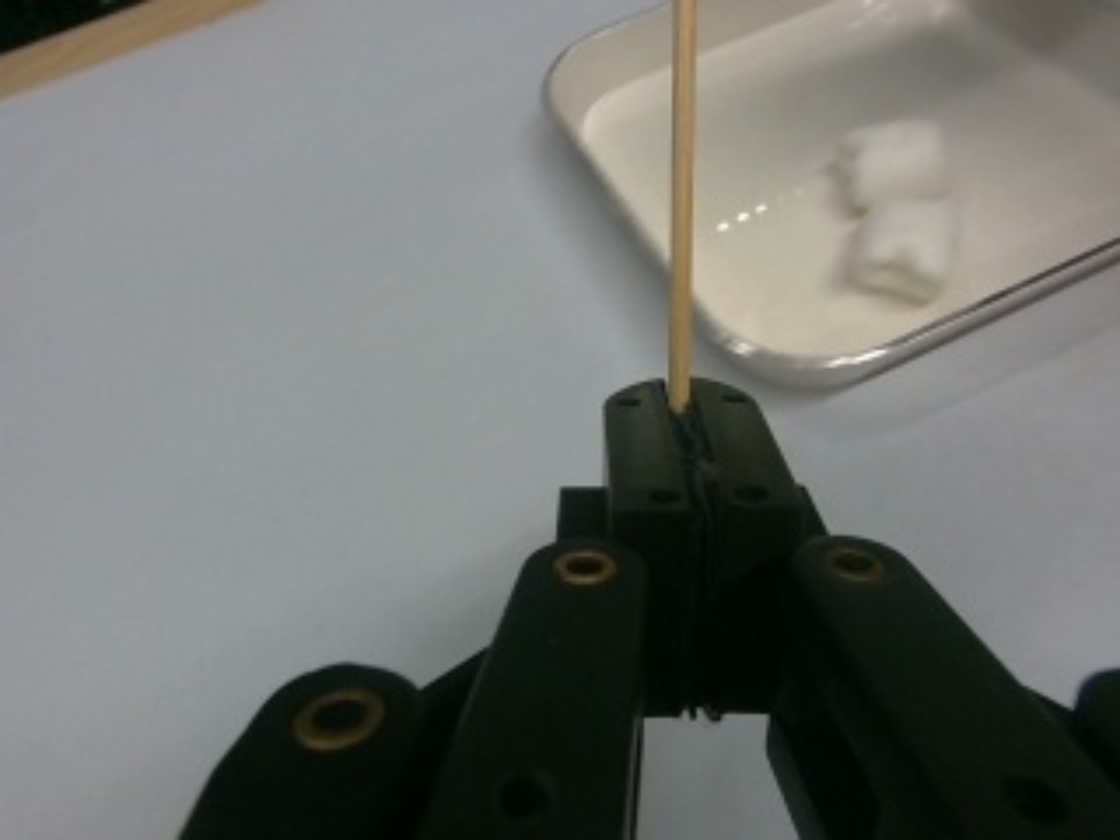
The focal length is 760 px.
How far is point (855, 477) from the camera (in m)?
0.17
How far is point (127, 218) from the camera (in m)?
0.26
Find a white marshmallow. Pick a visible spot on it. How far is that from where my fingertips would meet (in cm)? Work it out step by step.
Where the fingertips would meet: at (666, 471), depth ≈ 11.4 cm
White marshmallow: at (908, 232), depth ≈ 18.0 cm
Forward = object depth − fingertip depth = 18.0 − 11.4 = 6.6 cm
Right of the fingertips ≈ 6.3 cm
Down from the fingertips ≈ -5.2 cm
Straight-line distance = √(forward² + right² + down²) = √(6.6² + 6.3² + (-5.2)²) = 10.5 cm
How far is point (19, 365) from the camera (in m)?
0.23
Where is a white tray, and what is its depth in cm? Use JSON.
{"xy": [1111, 131], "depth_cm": 20.6}
